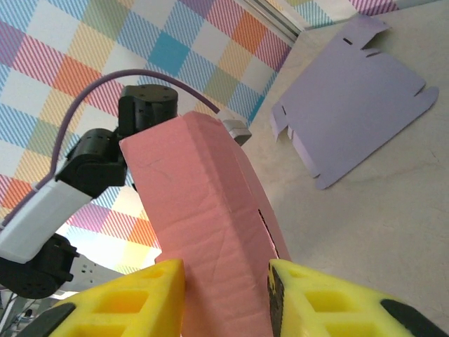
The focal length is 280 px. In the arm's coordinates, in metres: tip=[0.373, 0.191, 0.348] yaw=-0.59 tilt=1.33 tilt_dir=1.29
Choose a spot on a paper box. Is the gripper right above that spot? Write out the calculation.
Paper box: at (211, 214)
Spot straight below the gripper: (225, 273)
Gap right in the picture ≈ 0.009 m, ignoring height (the point only appears left of the landing spot because of the viewpoint)
Gap up in the picture ≈ 0.014 m
Picture right, in the arm's axes = (cos(yaw), sin(yaw)) = (cos(-0.59), sin(-0.59)) = (0.831, -0.556)
Picture up, in the arm's axes = (-sin(yaw), cos(yaw)) = (0.556, 0.831)
Move = gap right * picture right + gap up * picture up = 0.009 * (0.831, -0.556) + 0.014 * (0.556, 0.831) = (0.015, 0.007) m
New position = tip + move = (0.373, 0.191) + (0.015, 0.007) = (0.388, 0.198) m
Distance to move = sqrt(0.015^2 + 0.007^2) = 0.017 m
Lined up (within 0.02 m)? 0.017 < 0.02, so yes
